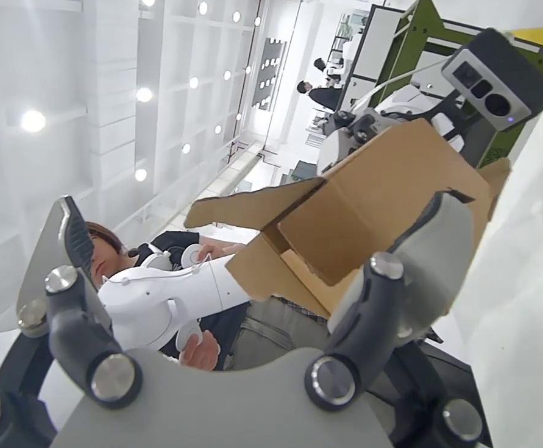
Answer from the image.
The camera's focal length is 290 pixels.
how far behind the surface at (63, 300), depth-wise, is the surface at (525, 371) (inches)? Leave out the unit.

11.5

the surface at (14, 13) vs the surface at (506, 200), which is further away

surface at (14, 13)

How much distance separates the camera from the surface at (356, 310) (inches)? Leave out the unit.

3.0

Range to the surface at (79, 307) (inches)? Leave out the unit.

2.8

